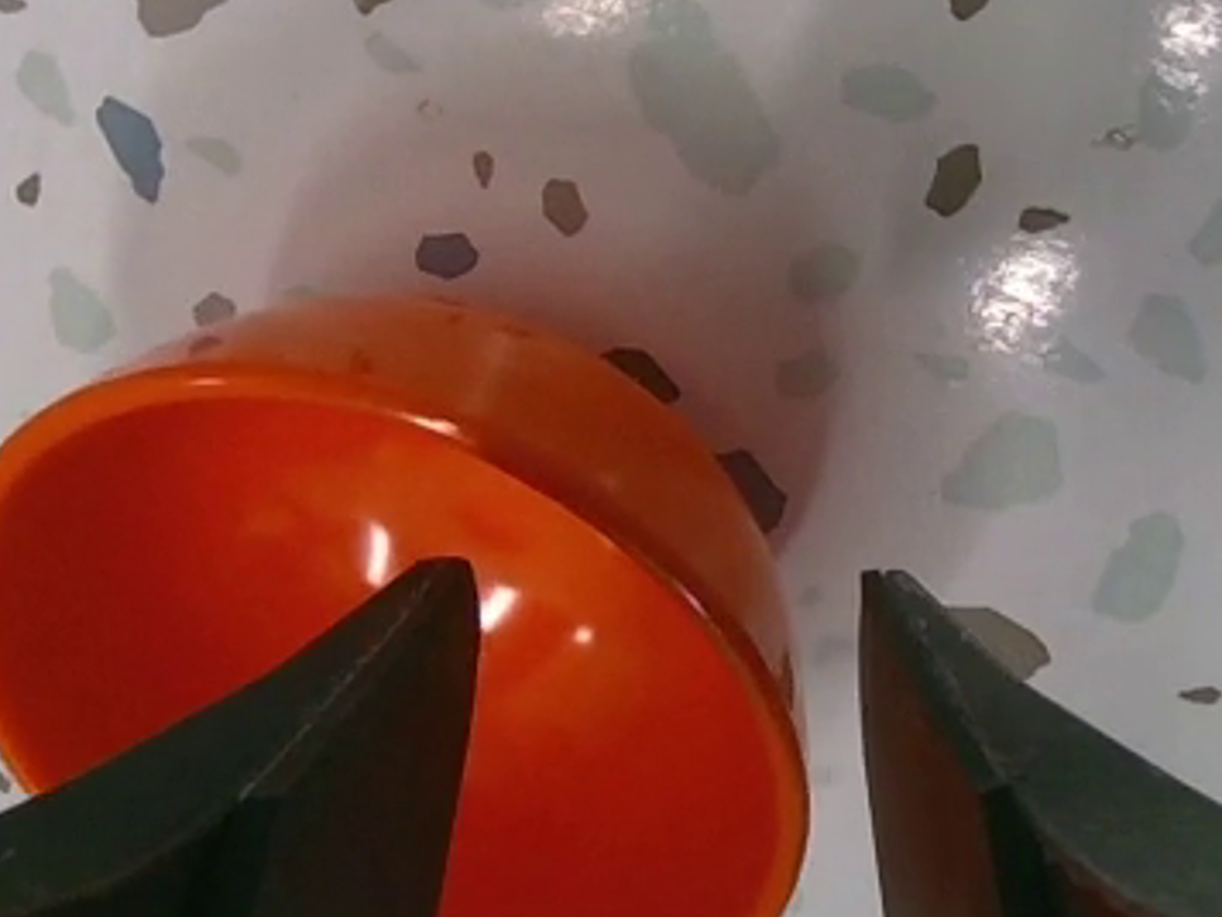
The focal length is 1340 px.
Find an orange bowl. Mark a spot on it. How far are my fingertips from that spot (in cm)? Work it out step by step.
Where the fingertips would meet: pixel (665, 586), depth ≈ 14.8 cm
Orange bowl: pixel (193, 510), depth ≈ 19.7 cm
Ahead = object depth - fingertip depth = 19.7 - 14.8 = 4.9 cm
Right of the fingertips ≈ -7.2 cm
Down from the fingertips ≈ -0.3 cm
Distance = √(ahead² + right² + down²) = √(4.9² + (-7.2)² + (-0.3)²) = 8.7 cm
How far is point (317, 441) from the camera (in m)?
0.20
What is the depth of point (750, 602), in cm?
15.0
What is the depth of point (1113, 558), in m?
0.20
